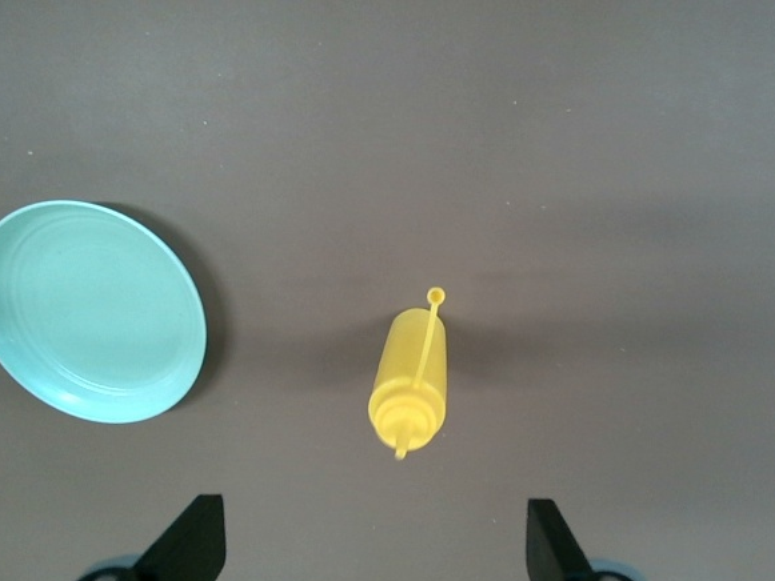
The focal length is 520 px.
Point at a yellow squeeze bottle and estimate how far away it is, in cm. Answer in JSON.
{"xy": [408, 392], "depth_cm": 30.8}
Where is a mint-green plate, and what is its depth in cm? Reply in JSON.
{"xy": [95, 323], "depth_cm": 45.5}
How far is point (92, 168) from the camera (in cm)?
41.5
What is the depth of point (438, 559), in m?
0.53
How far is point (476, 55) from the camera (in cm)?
37.4
